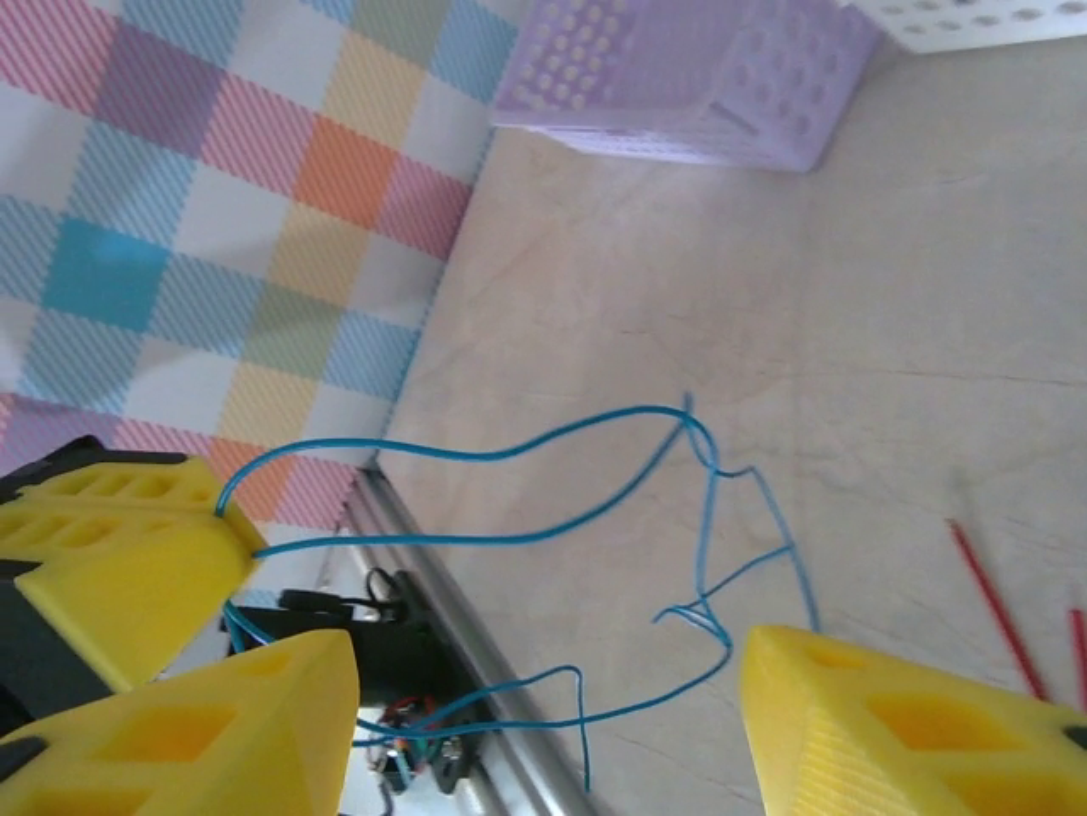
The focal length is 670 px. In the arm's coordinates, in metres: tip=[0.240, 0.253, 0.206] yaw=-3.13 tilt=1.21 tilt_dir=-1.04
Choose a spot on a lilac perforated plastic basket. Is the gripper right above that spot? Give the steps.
Lilac perforated plastic basket: at (744, 84)
Spot straight below the gripper: (1078, 713)
Error right in the image ≈ -0.016 m
Error up in the image ≈ 0.244 m
Image right, in the arm's axes = (cos(yaw), sin(yaw)) = (cos(-3.13), sin(-3.13)) = (-1.000, -0.012)
Image up, in the arm's axes = (-sin(yaw), cos(yaw)) = (0.012, -1.000)
Move = error right * image right + error up * image up = -0.016 * (-1.000, -0.012) + 0.244 * (0.012, -1.000) = (0.019, -0.244) m
Goal = tip + move = (0.240, 0.253) + (0.019, -0.244) = (0.259, 0.009) m
Distance to move = sqrt(0.019^2 + (-0.244)^2) = 0.245 m
Lined up (within 0.02 m)? 0.245 >= 0.02, so no
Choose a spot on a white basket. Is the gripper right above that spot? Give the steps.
White basket: at (953, 34)
Spot straight below the gripper: (1078, 713)
Error right in the image ≈ 0.048 m (as if seen from straight overhead; perspective puts the point's pixel left of the landing spot)
Error up in the image ≈ 0.242 m
Image right, in the arm's axes = (cos(yaw), sin(yaw)) = (cos(-3.13), sin(-3.13)) = (-1.000, -0.012)
Image up, in the arm's axes = (-sin(yaw), cos(yaw)) = (0.012, -1.000)
Move = error right * image right + error up * image up = 0.048 * (-1.000, -0.012) + 0.242 * (0.012, -1.000) = (-0.045, -0.243) m
Goal = tip + move = (0.240, 0.253) + (-0.045, -0.243) = (0.195, 0.010) m
Distance to move = sqrt((-0.045)^2 + (-0.243)^2) = 0.247 m
Lined up (within 0.02 m)? 0.247 >= 0.02, so no
